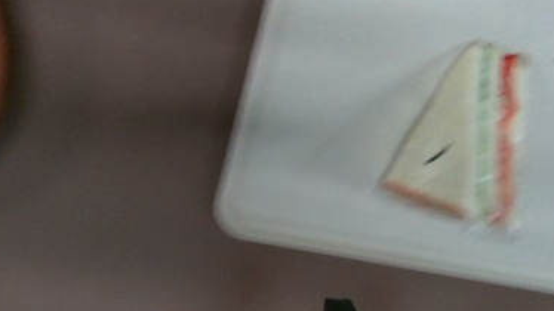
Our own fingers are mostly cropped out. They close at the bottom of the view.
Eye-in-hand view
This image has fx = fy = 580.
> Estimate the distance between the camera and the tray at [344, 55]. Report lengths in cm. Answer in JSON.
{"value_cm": 44.8}
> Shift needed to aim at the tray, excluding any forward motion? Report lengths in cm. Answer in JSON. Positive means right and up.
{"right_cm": 12.6, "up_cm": 5.6}
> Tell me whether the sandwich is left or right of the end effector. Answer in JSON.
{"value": "right"}
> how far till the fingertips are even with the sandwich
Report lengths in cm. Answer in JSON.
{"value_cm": 26.7}
